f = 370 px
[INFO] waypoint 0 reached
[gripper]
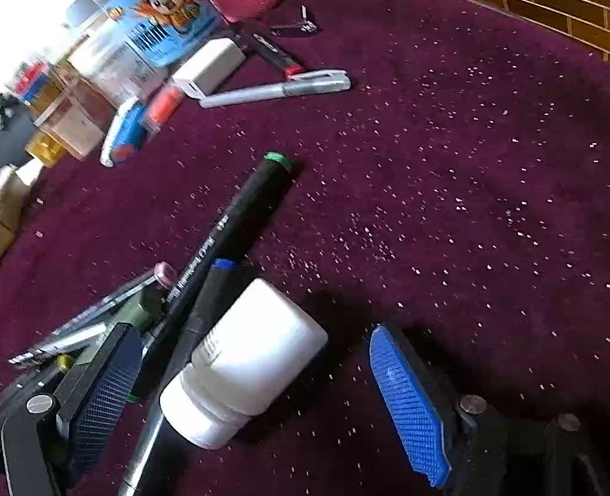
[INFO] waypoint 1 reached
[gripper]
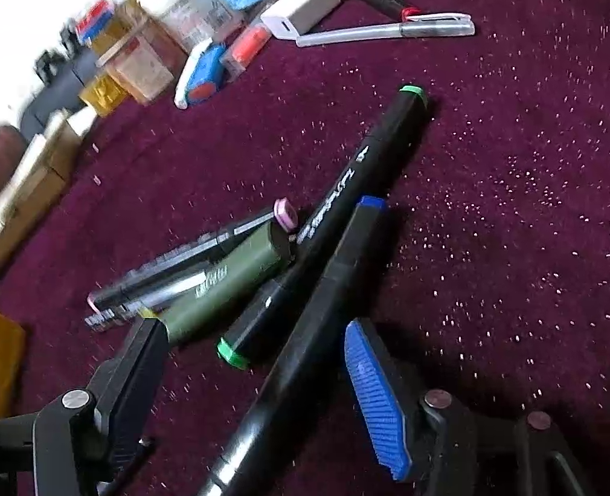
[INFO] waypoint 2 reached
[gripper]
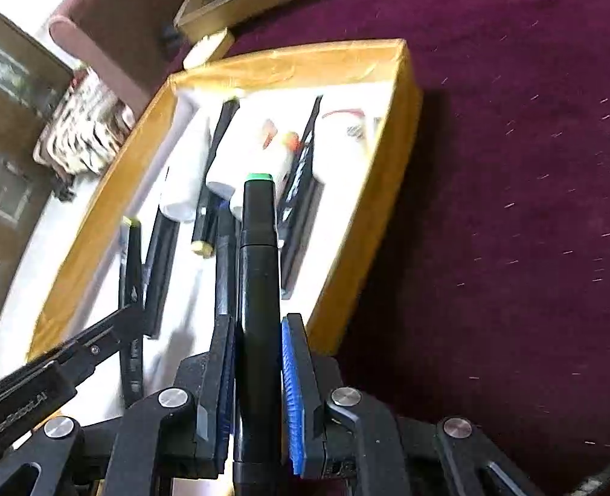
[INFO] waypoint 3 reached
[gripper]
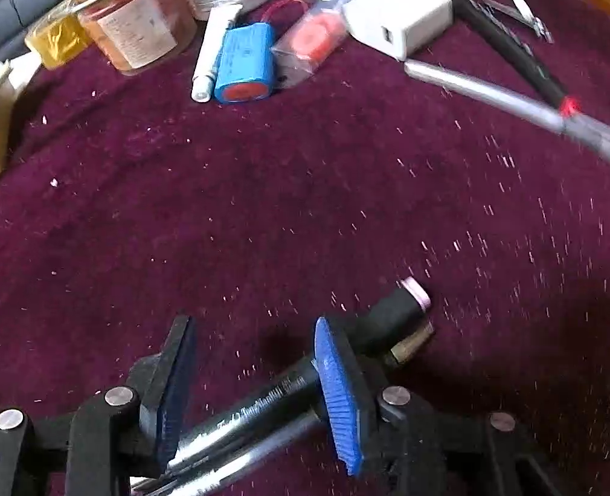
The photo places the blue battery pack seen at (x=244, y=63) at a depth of 19 centimeters.
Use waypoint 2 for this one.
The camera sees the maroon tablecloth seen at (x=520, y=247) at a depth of 15 centimeters.
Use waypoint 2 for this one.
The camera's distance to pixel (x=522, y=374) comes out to 13 centimeters.
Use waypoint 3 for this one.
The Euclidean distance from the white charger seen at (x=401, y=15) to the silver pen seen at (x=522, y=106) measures 9 centimeters.
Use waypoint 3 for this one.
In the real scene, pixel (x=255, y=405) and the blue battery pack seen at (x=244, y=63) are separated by 18 centimeters, point to point.
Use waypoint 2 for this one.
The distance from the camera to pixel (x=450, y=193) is 18 centimeters.
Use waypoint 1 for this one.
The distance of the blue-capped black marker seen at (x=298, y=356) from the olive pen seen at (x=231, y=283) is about 4 centimeters.
